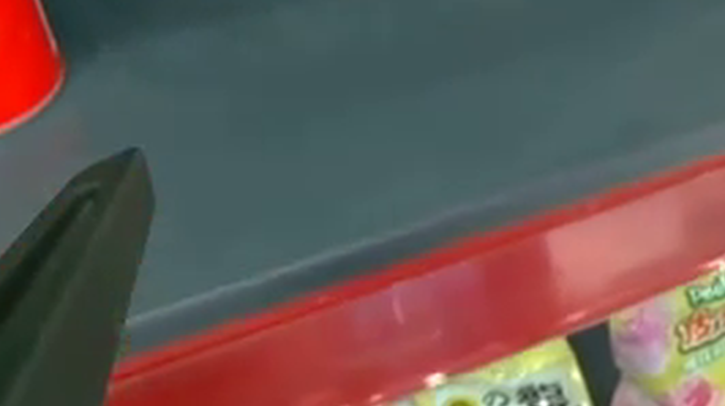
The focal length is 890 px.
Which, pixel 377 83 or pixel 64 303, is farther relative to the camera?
pixel 377 83

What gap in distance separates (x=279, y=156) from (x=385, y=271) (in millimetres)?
59

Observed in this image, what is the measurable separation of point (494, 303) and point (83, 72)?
17.3cm

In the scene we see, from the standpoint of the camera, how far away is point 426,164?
27.9cm

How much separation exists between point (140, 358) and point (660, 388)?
45.6cm

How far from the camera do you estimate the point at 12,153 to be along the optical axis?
11.82 inches

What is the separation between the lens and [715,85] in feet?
0.981

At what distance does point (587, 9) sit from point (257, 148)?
14.2 centimetres

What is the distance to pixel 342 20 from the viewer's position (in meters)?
0.345

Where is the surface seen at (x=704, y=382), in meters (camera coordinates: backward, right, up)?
(-0.599, 0.235, -0.125)

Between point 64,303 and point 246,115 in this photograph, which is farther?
point 246,115

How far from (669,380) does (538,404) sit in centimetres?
10.6

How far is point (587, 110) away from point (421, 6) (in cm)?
8.9

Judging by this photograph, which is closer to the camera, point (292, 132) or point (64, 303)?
point (64, 303)

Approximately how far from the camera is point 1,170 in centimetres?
29.5

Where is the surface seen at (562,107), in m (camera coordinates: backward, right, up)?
(-0.296, 0.067, 0.031)

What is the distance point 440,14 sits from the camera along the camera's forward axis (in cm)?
34.4

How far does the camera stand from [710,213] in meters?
0.279

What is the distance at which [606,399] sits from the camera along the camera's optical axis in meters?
0.669

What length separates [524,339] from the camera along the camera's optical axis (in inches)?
10.62

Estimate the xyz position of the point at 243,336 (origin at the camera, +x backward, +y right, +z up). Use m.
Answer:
(-0.240, -0.031, -0.036)
